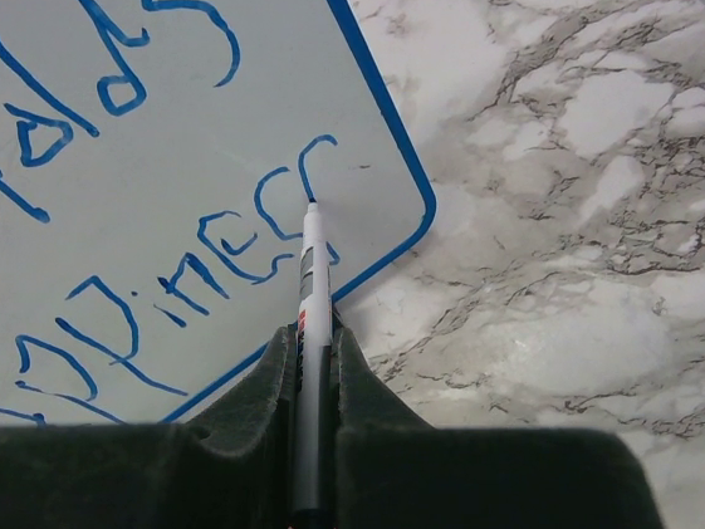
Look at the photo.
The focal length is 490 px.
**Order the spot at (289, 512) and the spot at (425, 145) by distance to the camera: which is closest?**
The spot at (289, 512).

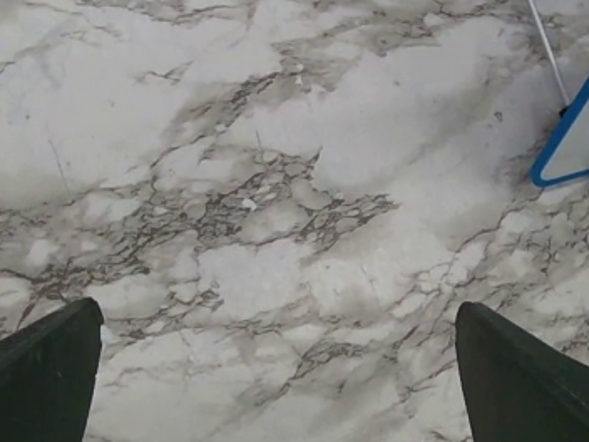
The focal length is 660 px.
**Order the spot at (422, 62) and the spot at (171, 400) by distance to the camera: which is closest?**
The spot at (171, 400).

